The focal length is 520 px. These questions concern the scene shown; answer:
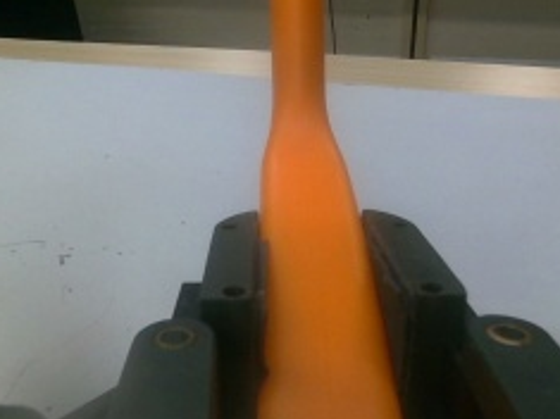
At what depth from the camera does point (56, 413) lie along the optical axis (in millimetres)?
188

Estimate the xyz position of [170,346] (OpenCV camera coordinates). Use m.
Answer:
(-0.015, 0.018, 0.069)

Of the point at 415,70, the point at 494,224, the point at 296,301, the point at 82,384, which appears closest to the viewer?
the point at 296,301

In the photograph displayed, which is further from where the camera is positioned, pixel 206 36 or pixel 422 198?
pixel 206 36

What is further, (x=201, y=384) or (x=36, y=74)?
(x=36, y=74)

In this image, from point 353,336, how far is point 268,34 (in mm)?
1529

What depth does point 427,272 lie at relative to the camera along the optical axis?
82 millimetres

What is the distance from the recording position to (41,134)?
1.205 ft

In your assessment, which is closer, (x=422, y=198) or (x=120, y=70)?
(x=422, y=198)

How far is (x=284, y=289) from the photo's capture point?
91 millimetres

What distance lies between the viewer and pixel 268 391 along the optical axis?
0.255 ft

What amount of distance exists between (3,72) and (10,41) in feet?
0.530

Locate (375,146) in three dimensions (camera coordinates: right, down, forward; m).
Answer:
(0.058, -0.038, 0.319)

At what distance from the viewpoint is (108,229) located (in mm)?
274

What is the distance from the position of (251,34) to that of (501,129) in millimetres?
1316

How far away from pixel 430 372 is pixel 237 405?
0.030 metres

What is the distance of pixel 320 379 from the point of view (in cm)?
7.8

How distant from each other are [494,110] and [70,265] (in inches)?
10.80

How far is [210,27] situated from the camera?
1.561m

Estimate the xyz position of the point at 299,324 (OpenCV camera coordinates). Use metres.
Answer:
(0.003, 0.019, 0.085)

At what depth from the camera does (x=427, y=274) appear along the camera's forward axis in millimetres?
82

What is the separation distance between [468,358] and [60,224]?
25.6cm

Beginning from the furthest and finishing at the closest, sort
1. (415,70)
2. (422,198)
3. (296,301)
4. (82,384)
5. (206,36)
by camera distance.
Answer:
(206,36)
(415,70)
(422,198)
(82,384)
(296,301)
